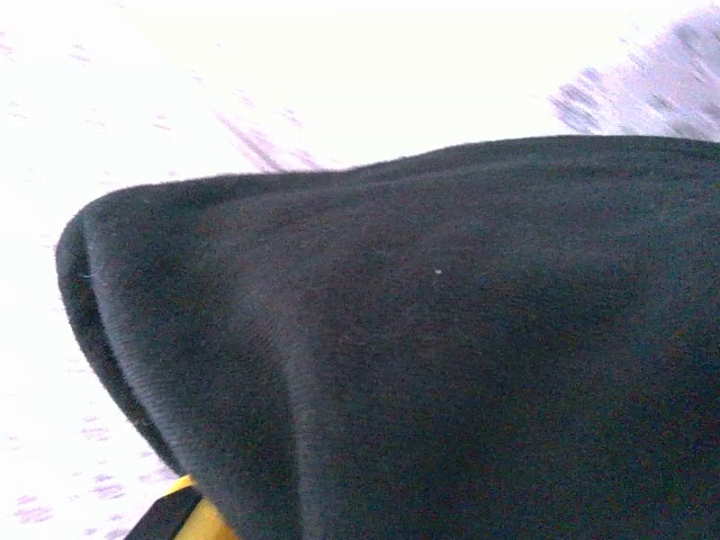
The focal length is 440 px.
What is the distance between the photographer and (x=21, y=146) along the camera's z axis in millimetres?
574

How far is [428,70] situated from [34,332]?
587mm

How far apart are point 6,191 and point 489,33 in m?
0.610

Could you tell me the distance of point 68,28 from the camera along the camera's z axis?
0.600 meters

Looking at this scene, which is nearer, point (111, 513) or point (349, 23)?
point (349, 23)

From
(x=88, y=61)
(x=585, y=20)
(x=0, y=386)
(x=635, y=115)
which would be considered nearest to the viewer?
(x=585, y=20)

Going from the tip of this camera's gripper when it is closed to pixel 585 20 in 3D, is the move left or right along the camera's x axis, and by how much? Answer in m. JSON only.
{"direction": "right", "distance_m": 0.157}

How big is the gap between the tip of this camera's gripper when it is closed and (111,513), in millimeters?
689

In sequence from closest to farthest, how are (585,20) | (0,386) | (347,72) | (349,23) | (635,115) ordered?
(585,20)
(635,115)
(349,23)
(347,72)
(0,386)

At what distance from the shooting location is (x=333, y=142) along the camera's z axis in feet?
1.978

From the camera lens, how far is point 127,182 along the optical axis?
0.637 m

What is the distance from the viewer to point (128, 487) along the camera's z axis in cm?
61.4

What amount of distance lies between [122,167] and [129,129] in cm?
5.7

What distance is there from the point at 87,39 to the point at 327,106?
0.371 m

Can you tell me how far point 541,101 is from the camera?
0.378 m

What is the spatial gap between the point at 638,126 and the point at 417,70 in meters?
0.199

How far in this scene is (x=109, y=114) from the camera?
62.5 cm

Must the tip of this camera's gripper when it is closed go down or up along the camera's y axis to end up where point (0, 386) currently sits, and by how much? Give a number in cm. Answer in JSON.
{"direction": "down", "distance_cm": 11.2}

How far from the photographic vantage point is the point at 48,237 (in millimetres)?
586

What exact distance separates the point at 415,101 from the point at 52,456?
0.634 meters

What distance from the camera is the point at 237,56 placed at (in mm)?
554

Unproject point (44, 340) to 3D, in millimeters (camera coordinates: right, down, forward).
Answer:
(-423, 93, 579)

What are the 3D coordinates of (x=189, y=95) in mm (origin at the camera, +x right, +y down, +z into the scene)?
(-268, -274, 681)

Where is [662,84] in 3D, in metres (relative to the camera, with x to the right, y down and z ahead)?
(0.217, -0.134, 0.314)

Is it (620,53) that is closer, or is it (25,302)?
(620,53)

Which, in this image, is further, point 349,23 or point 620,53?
point 349,23

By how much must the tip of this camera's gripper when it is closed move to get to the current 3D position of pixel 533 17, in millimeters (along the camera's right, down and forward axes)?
(127, -223, 229)
